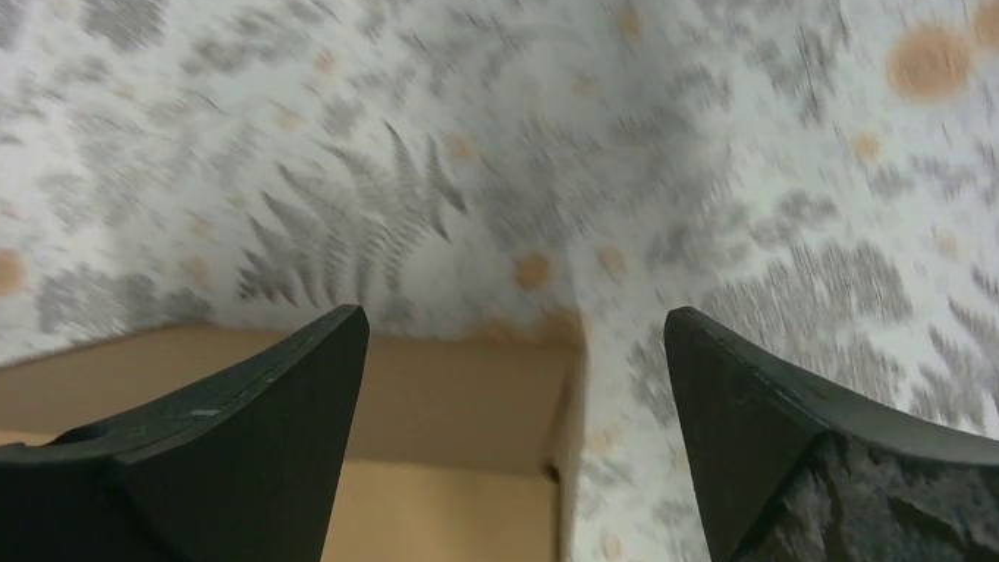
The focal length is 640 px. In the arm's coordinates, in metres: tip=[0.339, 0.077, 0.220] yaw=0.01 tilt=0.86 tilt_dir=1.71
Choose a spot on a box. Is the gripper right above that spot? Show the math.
Box: pixel (449, 517)
Spot straight below the gripper: (578, 267)
Offset right in the picture ≈ -0.026 m
Offset up in the picture ≈ -0.063 m
Picture right, in the arm's axes = (cos(yaw), sin(yaw)) = (cos(0.01), sin(0.01)) = (1.000, 0.010)
Picture up, in the arm's axes = (-sin(yaw), cos(yaw)) = (-0.010, 1.000)
Move = offset right × picture right + offset up × picture up = -0.026 × (1.000, 0.010) + (-0.063) × (-0.010, 1.000) = (-0.025, -0.063) m
New position = tip + move = (0.339, 0.077) + (-0.025, -0.063) = (0.314, 0.014) m
Distance to move = √((-0.025)² + (-0.063)²) = 0.068 m
Lined up (within 0.02 m)? 0.068 ≥ 0.02, so no
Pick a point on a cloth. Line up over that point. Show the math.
Cloth: pixel (509, 112)
Spot straight below the gripper: (578, 267)
Offset right in the picture ≈ -0.038 m
Offset up in the picture ≈ 0.088 m
Picture right, in the arm's axes = (cos(yaw), sin(yaw)) = (cos(0.01), sin(0.01)) = (1.000, 0.010)
Picture up, in the arm's axes = (-sin(yaw), cos(yaw)) = (-0.010, 1.000)
Move = offset right × picture right + offset up × picture up = -0.038 × (1.000, 0.010) + 0.088 × (-0.010, 1.000) = (-0.039, 0.088) m
New position = tip + move = (0.339, 0.077) + (-0.039, 0.088) = (0.300, 0.165) m
Distance to move = √((-0.039)² + 0.088²) = 0.096 m
Lined up before the move (within 0.02 m)? 0.096 ≥ 0.02, so no
